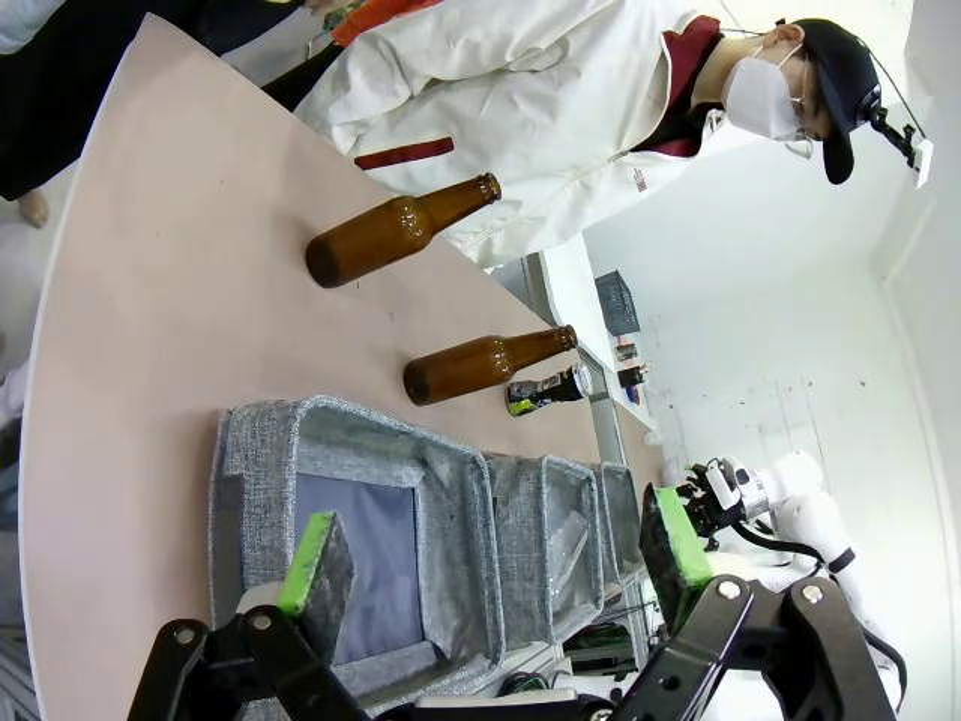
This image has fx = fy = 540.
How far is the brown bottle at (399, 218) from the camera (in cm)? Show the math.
Physical size ≈ 5.1 cm
Endpoints: (391, 199), (414, 252)
Size in pixels = √((414 - 391)² + (252 - 199)²) = 58 px
Distance = focal length · physical size / size in pixels = 540 · 5.1 / 58 = 47.5 cm
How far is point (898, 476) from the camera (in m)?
2.67
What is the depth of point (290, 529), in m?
0.28
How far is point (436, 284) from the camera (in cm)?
73.6
